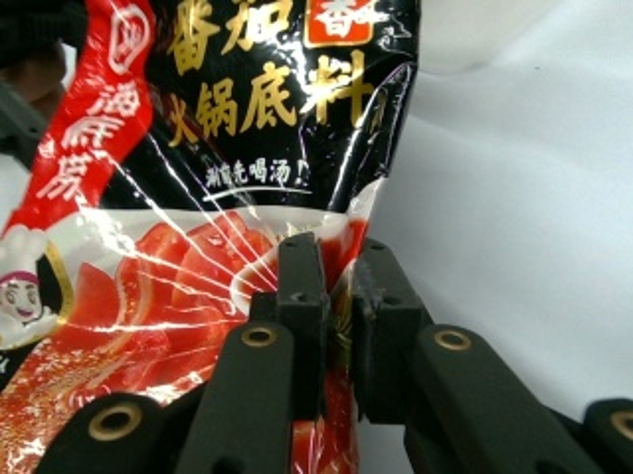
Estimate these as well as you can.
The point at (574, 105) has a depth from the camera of 6.8in.
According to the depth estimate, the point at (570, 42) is 7.7in from the camera.
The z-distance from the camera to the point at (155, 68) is 6.3in.
